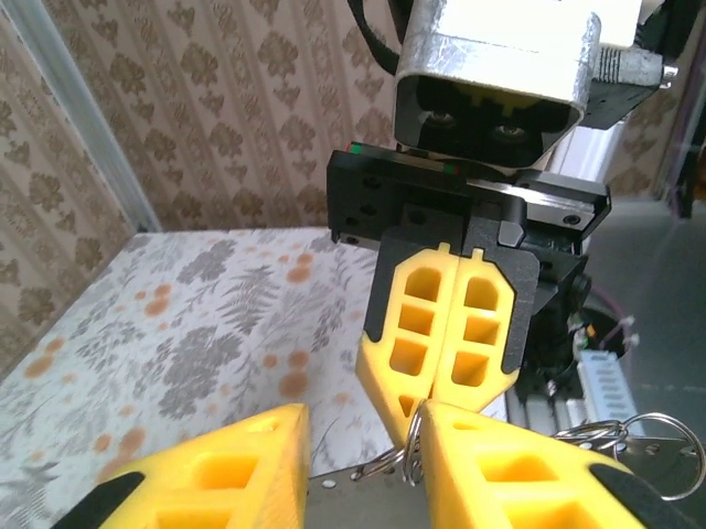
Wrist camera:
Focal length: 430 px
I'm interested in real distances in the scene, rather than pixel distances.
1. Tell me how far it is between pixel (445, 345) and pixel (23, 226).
I'd say 81.5 cm.
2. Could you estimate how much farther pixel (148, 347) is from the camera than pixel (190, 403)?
About 8.9 cm further away.
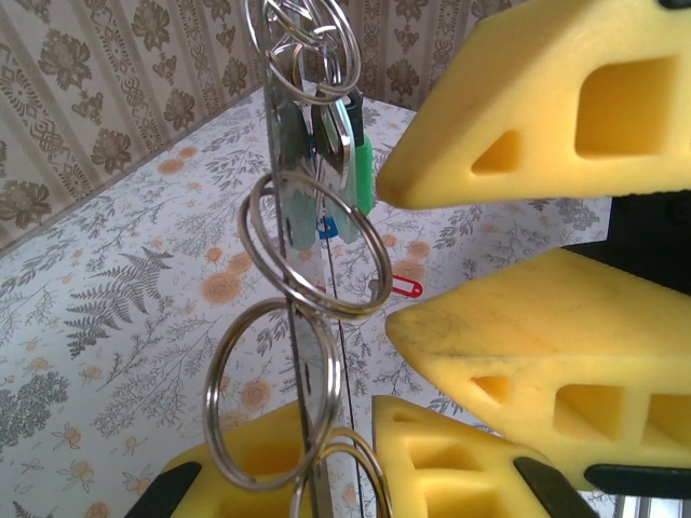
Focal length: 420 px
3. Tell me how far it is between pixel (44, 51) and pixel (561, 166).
I'd say 66.0 cm.
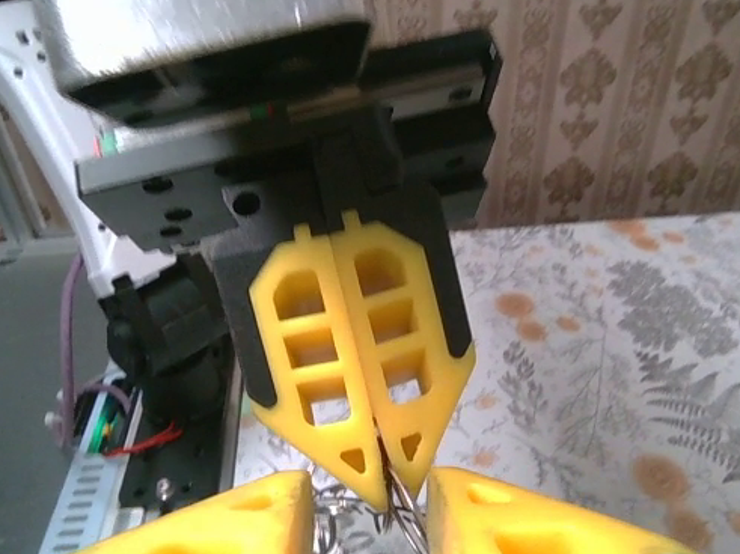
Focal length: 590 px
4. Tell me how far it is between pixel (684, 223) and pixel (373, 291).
I'd say 70.2 cm.
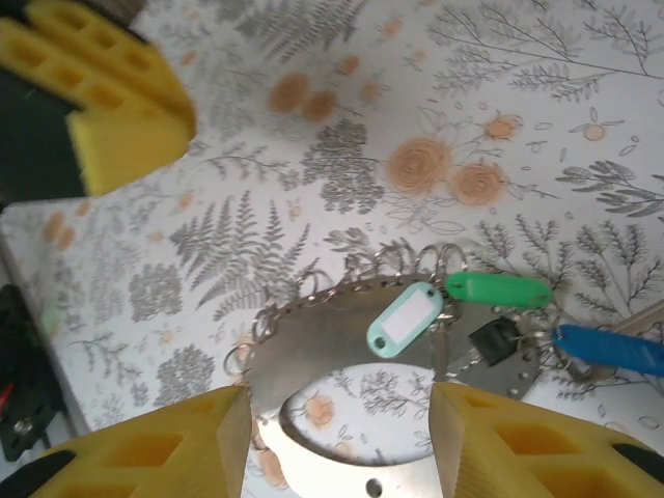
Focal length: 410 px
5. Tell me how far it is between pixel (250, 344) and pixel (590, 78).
I'd say 26.2 cm.
